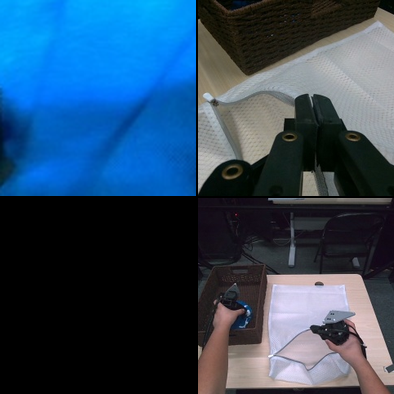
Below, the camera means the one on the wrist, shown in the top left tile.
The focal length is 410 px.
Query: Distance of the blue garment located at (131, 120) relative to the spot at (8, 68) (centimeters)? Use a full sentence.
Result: As the crow flies, the spot at (8, 68) to the blue garment located at (131, 120) is 3.1 cm.
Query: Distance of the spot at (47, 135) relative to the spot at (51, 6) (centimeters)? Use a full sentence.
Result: As the crow flies, the spot at (51, 6) to the spot at (47, 135) is 2.9 cm.
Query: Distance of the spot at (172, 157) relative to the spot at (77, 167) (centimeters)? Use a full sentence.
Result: As the crow flies, the spot at (77, 167) to the spot at (172, 157) is 2.1 cm.
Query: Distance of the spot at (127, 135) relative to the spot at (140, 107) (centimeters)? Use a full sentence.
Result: As the crow flies, the spot at (140, 107) to the spot at (127, 135) is 0.7 cm.
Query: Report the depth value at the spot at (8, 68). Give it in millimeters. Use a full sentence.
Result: Seen from the camera, the spot at (8, 68) lies at a depth of 94 mm.
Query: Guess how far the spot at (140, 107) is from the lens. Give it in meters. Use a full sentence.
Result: Measured from the camera, the spot at (140, 107) is 0.089 m away.
